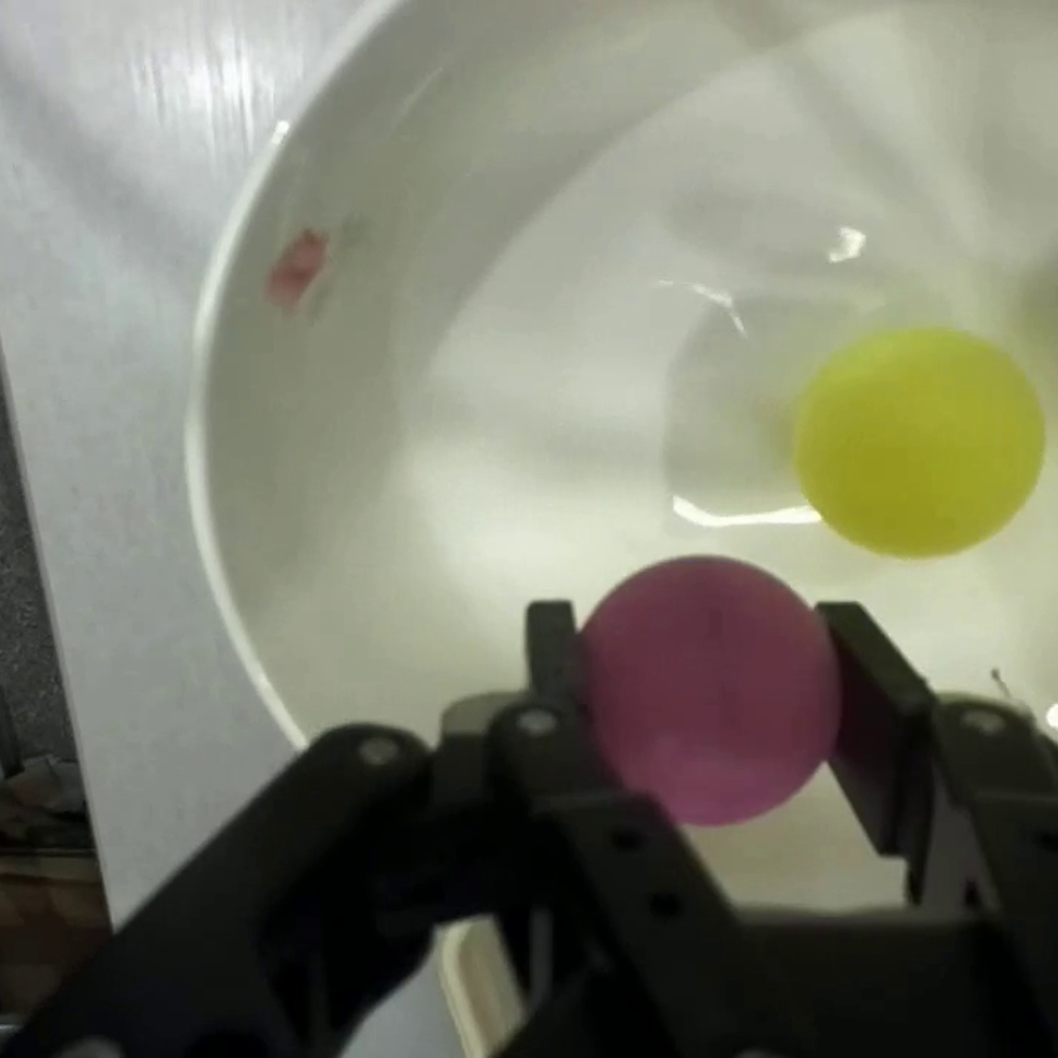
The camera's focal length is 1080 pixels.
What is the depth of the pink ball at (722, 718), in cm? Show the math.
Real size ≈ 3.9 cm
Edges: (681, 559), (748, 819)
Size in the image = √((748 − 681)² + (819 − 559)²) = 268 px
Distance = focal length × real size ÷ size in the image = 1080 × 3.9 ÷ 268 = 15.7 cm
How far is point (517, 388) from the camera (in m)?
0.199
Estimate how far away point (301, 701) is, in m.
0.177
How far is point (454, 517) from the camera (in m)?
0.203
